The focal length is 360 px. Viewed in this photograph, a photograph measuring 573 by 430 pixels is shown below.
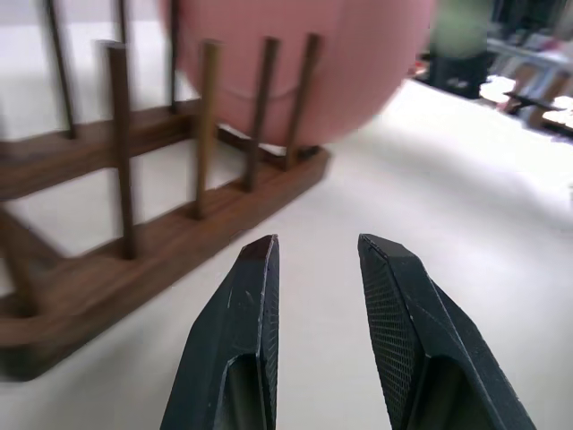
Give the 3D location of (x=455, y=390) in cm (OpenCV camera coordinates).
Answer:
(2.8, 2.9, 5.7)

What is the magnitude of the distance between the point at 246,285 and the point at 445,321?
3.8cm

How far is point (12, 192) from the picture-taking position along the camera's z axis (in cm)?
17.5

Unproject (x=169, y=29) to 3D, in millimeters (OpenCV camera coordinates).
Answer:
(-75, -120, 223)

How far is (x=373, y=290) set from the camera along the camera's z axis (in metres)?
0.085

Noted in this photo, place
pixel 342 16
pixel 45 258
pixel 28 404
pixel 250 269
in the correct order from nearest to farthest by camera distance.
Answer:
pixel 250 269
pixel 28 404
pixel 45 258
pixel 342 16

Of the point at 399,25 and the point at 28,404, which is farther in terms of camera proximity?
the point at 399,25

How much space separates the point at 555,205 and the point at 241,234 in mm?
290

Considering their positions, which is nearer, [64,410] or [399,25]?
[64,410]

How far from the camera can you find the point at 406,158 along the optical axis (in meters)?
0.323

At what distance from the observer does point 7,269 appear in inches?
3.94

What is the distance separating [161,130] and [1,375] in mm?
169

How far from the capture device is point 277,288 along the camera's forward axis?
8.6cm

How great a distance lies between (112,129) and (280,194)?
0.115 metres

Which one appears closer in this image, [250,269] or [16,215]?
[250,269]

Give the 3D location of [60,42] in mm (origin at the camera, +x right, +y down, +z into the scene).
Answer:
(-112, -86, 172)

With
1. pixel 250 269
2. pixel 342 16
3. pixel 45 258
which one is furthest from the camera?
pixel 342 16

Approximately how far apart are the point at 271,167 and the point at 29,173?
12.9 cm

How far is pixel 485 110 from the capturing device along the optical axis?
1.728 ft

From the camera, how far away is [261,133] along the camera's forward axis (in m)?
0.176

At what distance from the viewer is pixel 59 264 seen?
0.429 feet

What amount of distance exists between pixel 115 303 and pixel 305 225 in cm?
11.5

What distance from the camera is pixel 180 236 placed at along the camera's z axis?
15.6 centimetres
